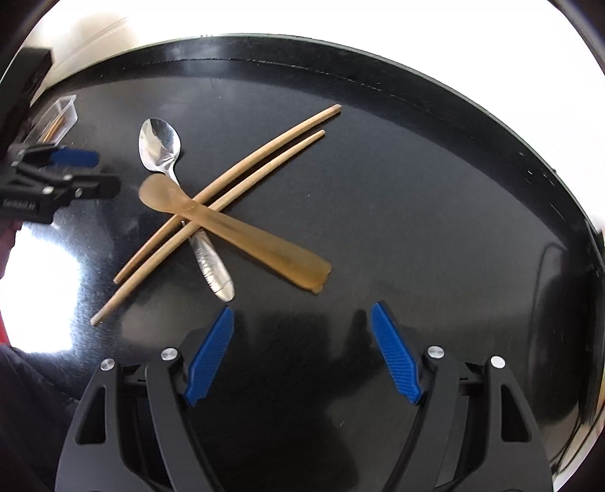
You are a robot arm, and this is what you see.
Operator: What's the distance between the surface at (x=343, y=405) and the amber spoon located at (x=230, y=227)?
Robot: Going straight from the surface at (x=343, y=405) to the amber spoon located at (x=230, y=227) covers 119 mm.
Operator: Between the chopsticks located at (x=216, y=206) and the table located at (x=416, y=189), what's the distance?
Robot: A straight line from the chopsticks located at (x=216, y=206) to the table located at (x=416, y=189) would be 139 mm long.
Operator: Which is nearest the camera out of the surface at (x=439, y=125) and the amber spoon located at (x=230, y=227)?
Robot: Depth-wise, of the surface at (x=439, y=125) and the amber spoon located at (x=230, y=227), the nearer is the amber spoon located at (x=230, y=227).
